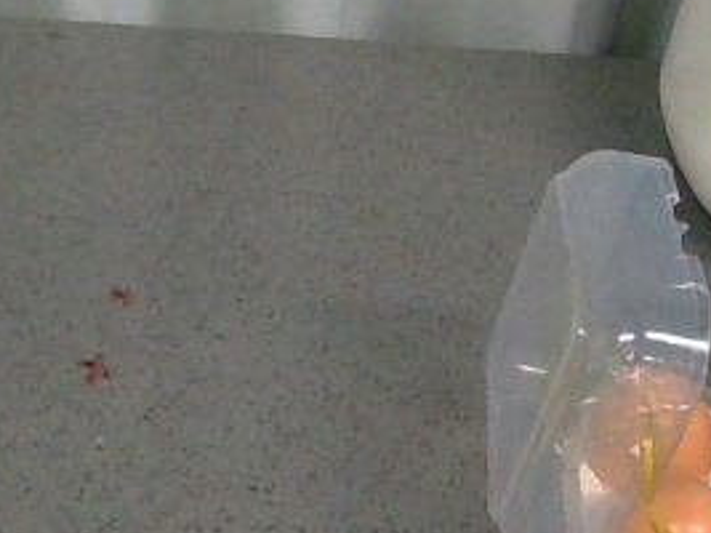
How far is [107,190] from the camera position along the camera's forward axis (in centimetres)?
52.6

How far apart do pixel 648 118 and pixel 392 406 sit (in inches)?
12.14

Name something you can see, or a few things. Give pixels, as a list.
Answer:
- box (595, 326)

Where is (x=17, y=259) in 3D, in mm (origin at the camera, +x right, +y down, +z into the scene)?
(-152, -3, 473)

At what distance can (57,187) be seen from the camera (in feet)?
1.72

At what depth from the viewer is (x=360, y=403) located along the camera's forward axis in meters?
0.42

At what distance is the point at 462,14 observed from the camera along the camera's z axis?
2.273 feet

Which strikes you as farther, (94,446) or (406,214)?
(406,214)

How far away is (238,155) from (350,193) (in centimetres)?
6.8

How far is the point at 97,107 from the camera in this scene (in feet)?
1.97

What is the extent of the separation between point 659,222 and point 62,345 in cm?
24.9

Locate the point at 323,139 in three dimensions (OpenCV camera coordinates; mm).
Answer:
(-18, -70, 585)

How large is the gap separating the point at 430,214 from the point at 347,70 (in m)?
0.17

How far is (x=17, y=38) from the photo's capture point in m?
0.67

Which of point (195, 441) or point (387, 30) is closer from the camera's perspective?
point (195, 441)

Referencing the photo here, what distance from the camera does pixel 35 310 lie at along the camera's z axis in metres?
0.45

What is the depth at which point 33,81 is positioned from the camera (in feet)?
2.04

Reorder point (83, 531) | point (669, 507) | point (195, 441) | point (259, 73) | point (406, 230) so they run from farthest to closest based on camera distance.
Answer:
point (259, 73) → point (406, 230) → point (195, 441) → point (83, 531) → point (669, 507)
